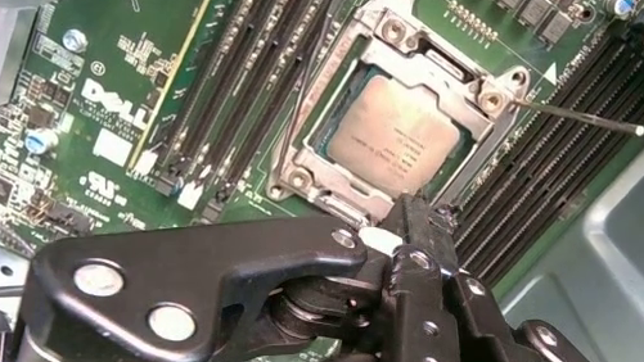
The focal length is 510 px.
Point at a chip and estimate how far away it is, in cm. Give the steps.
Position in the image: (391, 139)
Edge pixels: (366, 181), (427, 90)
Size in the image = sqrt((427 - 366)^2 + (181 - 90)^2) = 110 px
Physical size ≈ 4.3 cm
Distance = focal length * physical size / size in the image = 510 * 4.3 / 110 = 19.9 cm
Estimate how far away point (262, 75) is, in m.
0.195
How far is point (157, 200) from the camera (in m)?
0.224
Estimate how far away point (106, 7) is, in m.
0.185
